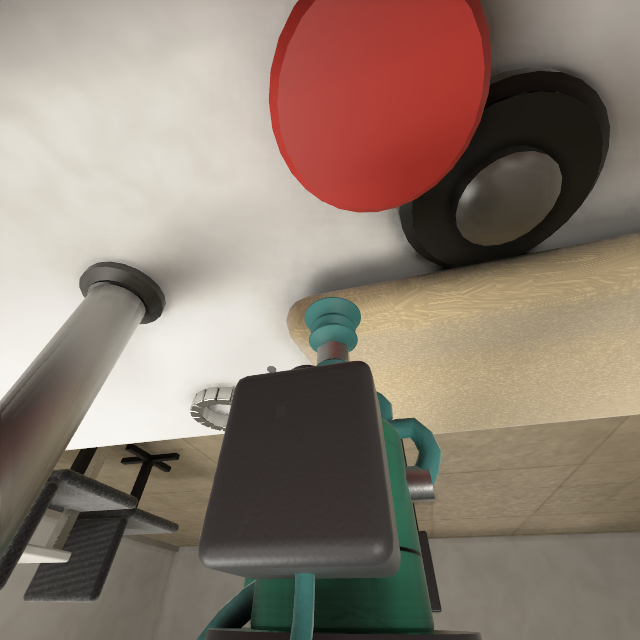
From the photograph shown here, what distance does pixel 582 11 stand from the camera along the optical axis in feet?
0.396

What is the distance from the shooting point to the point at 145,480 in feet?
7.464

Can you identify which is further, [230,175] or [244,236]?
[244,236]

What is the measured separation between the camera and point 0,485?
126mm

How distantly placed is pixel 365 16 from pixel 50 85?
150mm

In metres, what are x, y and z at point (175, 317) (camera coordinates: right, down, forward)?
(-0.116, -0.002, 0.247)

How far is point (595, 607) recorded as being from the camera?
4.005m

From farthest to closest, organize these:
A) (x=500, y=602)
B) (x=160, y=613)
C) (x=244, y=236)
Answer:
(x=160, y=613), (x=500, y=602), (x=244, y=236)

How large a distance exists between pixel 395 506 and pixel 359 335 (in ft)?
0.394

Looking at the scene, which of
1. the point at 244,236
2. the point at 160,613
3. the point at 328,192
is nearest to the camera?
the point at 328,192

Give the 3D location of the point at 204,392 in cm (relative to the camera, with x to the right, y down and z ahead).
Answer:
(-12.0, 7.5, 31.8)

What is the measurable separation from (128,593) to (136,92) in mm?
6811

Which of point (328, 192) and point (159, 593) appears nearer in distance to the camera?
point (328, 192)

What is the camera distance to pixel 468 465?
8.526 feet

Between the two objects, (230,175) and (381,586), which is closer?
(381,586)

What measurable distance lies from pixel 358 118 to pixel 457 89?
0.097ft

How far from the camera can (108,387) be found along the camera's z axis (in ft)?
1.060

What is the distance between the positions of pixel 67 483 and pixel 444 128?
1.955 m

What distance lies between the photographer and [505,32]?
125mm

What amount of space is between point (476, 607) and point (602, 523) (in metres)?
2.045

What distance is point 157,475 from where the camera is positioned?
2875 millimetres

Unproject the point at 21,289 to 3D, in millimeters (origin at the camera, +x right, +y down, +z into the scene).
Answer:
(-222, -23, 227)

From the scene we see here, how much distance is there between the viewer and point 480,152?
0.143 metres
